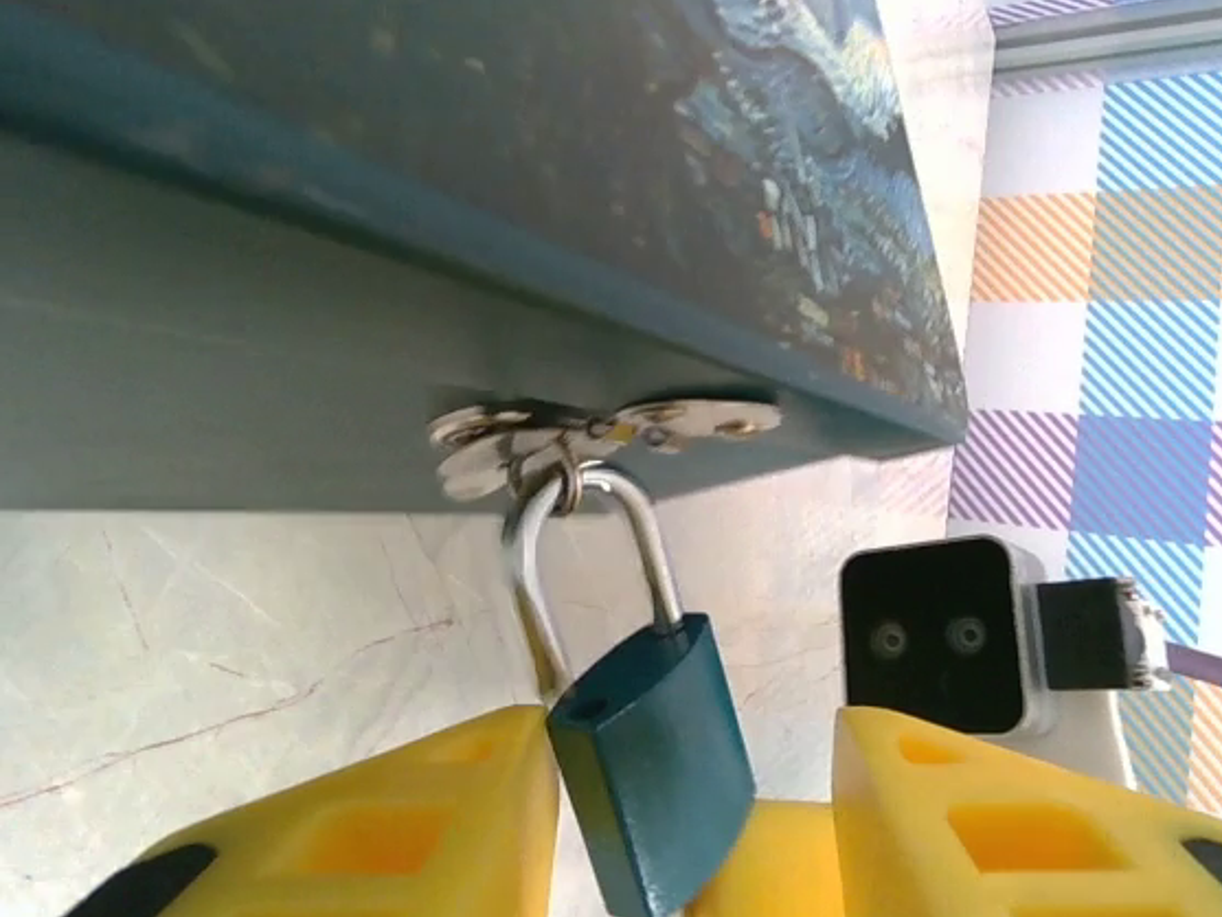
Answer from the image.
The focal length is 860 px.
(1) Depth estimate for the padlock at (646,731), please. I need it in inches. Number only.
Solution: 3.6
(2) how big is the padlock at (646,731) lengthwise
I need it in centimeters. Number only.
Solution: 5.1
